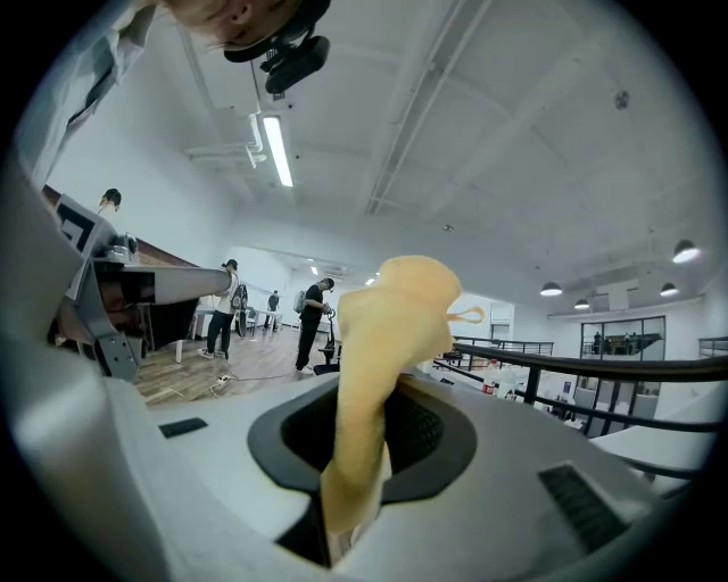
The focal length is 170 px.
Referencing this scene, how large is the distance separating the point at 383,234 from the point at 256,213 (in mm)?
2832

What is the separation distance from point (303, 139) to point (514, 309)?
682.0 cm

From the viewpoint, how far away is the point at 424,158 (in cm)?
217.8

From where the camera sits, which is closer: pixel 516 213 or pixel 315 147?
pixel 315 147

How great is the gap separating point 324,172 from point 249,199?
1.851 metres

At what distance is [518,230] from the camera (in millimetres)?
3040

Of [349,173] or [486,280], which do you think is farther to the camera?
[486,280]

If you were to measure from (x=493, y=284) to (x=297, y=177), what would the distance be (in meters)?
5.209

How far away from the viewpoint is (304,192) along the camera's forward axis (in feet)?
10.416

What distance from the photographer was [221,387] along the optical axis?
1.466m

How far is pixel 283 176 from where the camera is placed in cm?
205.5

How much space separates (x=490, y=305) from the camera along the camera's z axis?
5301 mm

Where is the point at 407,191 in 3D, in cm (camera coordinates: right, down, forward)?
(80.9, -182.7, 295.5)

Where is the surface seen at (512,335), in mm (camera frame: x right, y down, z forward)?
(4715, 1540, 4397)

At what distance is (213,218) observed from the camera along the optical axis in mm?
2528

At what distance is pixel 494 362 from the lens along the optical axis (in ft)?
2.544

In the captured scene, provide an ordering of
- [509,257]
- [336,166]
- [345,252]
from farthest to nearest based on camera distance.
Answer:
[509,257]
[345,252]
[336,166]

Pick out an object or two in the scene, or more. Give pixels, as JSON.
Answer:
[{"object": "cloth", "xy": [381, 374]}]
